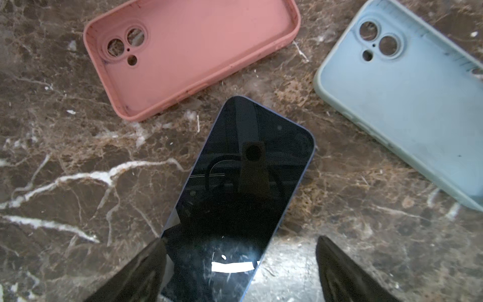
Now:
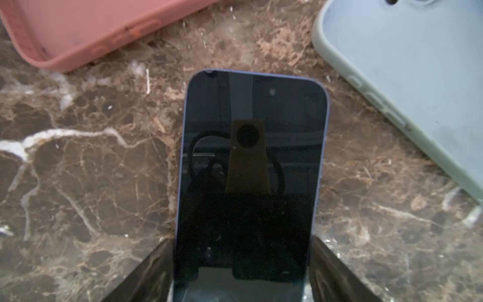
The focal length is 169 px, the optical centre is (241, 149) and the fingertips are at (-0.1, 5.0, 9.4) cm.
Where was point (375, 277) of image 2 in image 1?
[381, 265]
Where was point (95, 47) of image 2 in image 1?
[165, 104]
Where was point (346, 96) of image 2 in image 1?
[342, 125]
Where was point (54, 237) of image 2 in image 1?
[129, 243]
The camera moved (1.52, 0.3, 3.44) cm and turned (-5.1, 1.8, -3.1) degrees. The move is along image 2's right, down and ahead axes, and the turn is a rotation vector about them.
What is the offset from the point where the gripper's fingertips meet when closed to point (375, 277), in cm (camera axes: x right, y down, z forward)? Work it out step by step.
In image 1: (381, 265)
Lens distortion: small
Corrected for the turn = (381, 265) rotated by (5.1, -1.8, 3.1) degrees = (359, 248)
Shift in y = 248 - 277 = -29 px
Pixels from centre = 248 - 149 = 99 px
Depth = (focal length * move down - pixels from centre * move ahead) / shift = (169 * 0.3 - 99 * 3.44) / (-29) = (50.7 - 340.56) / (-29) = -289.86 / (-29) = 10.0 cm
Right of the camera ~ 8.0 cm
Down from the camera ~ 7.1 cm
Offset = (right, down, depth) - fingertips = (8.0, 7.1, 10.0) - (-0.1, 5.0, 9.4) = (8.1, 2.1, 0.6) cm
Between the fingers? no
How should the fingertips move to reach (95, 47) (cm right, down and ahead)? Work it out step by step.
In image 1: (165, 104)
Lens distortion: small
Corrected for the turn = (165, 104) rotated by (5.1, -1.8, 3.1) degrees = (159, 82)
Shift in x = 159 - 95 = 64 px
Pixels from centre = 159 - 241 = -82 px
Depth = (focal length * move right - pixels from centre * move ahead) / shift = (169 * 1.52 - (-82) * 3.44) / 64 = (256.88 - (-282.08)) / 64 = 538.96 / 64 = 8.4 cm
Right of the camera ~ -7.3 cm
Down from the camera ~ -4.8 cm
Offset = (right, down, depth) - fingertips = (-7.3, -4.8, 8.4) - (-0.1, 5.0, 9.4) = (-7.2, -9.8, -1.0) cm
Between the fingers? no
